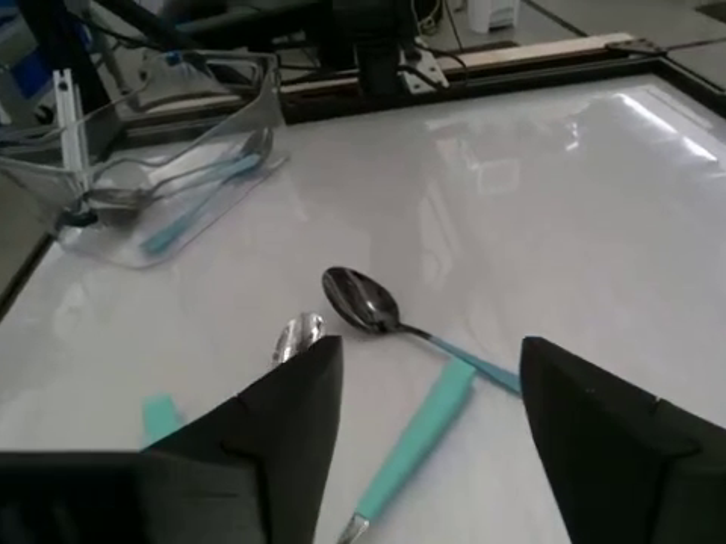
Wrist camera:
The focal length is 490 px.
Estimate depth: pixel (511, 442). (in cm) Number only.
=> 27.6
Estimate depth: pixel (424, 292). (in cm) Number only.
=> 37.7
Estimate depth: pixel (100, 318). (in cm) Number only.
=> 40.1
Estimate depth: pixel (569, 189). (in cm) Number only.
=> 45.9
Estimate depth: pixel (483, 200). (in cm) Number only.
=> 46.1
Estimate depth: pixel (601, 343). (in cm) Number only.
=> 31.9
